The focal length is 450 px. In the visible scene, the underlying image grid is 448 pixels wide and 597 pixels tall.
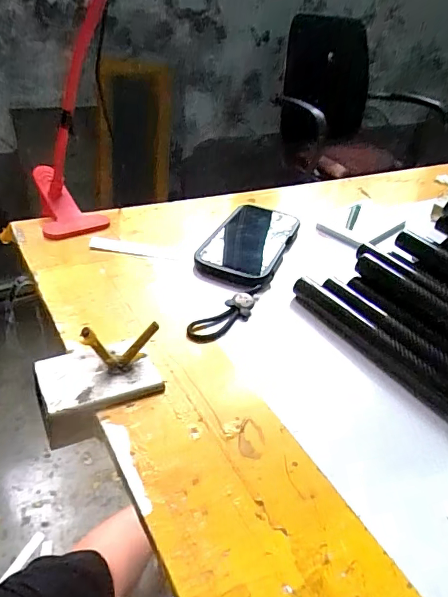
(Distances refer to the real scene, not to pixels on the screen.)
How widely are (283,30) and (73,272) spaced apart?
52.18 inches

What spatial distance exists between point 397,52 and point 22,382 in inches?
70.08

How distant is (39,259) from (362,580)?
38.8cm

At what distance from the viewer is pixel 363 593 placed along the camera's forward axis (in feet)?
0.771

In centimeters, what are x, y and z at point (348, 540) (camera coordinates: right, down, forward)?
(7.1, 13.8, 25.6)

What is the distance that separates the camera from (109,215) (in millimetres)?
532

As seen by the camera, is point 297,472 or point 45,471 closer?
point 297,472

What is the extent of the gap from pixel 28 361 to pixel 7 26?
925mm

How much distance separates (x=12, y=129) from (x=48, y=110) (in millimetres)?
118

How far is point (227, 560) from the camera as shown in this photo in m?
0.241

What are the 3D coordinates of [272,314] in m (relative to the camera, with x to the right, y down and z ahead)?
(0.046, 0.015, 0.429)

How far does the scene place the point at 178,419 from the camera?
0.311m

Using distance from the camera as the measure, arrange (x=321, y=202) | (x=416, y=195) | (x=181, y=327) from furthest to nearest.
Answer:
(x=416, y=195) → (x=321, y=202) → (x=181, y=327)

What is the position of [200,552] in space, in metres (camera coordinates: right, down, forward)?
(-0.013, 0.137, 0.242)

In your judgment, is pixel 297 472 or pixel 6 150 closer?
pixel 297 472

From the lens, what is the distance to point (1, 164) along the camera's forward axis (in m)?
1.346

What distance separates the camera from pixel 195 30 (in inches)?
48.21

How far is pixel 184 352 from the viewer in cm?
36.7

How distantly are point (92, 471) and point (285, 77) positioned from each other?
1.274 meters

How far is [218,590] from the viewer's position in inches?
8.99

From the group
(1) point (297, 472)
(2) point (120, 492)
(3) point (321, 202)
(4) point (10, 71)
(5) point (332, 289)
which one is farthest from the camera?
(4) point (10, 71)

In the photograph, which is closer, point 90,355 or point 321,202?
point 90,355

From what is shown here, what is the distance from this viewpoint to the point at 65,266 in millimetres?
445
